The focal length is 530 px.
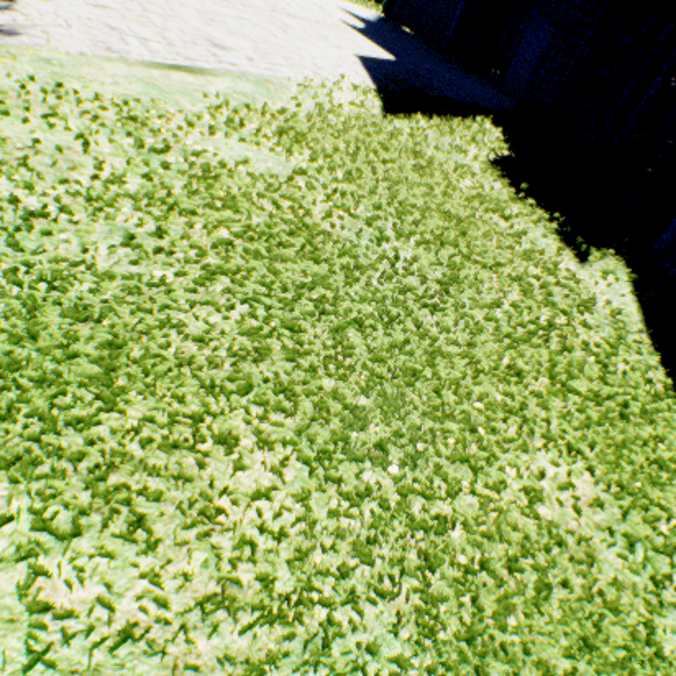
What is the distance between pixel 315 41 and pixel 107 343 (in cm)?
1060

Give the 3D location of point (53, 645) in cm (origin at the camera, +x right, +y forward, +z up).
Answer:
(-130, 272, -142)

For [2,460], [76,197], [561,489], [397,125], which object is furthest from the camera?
[397,125]

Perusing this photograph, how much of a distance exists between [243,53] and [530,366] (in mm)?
8315

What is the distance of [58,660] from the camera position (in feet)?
8.82

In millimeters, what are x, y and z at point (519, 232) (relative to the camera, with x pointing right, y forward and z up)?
(2687, 7386, 1571)

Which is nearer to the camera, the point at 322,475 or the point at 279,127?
the point at 322,475

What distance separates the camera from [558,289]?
645 centimetres

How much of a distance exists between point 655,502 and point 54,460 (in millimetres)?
4295

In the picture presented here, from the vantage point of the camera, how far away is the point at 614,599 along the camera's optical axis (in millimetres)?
3523

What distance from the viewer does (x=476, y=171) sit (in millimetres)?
9068

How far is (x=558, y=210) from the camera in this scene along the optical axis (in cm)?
790

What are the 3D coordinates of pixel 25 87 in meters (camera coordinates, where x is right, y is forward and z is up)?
(-3.80, 6.70, 3.10)

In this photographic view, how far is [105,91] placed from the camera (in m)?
7.14

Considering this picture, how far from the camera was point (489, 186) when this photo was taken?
8.61 meters

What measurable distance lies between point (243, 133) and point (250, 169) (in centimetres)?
125

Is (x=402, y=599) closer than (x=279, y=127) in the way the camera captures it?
Yes

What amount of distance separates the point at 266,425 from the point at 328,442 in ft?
1.56

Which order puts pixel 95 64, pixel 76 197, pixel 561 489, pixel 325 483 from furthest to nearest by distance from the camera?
pixel 95 64 → pixel 76 197 → pixel 561 489 → pixel 325 483

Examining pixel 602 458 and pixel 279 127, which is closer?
pixel 602 458

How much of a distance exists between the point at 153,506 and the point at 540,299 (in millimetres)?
4671

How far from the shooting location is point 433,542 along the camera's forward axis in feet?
11.8

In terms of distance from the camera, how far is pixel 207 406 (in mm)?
3971
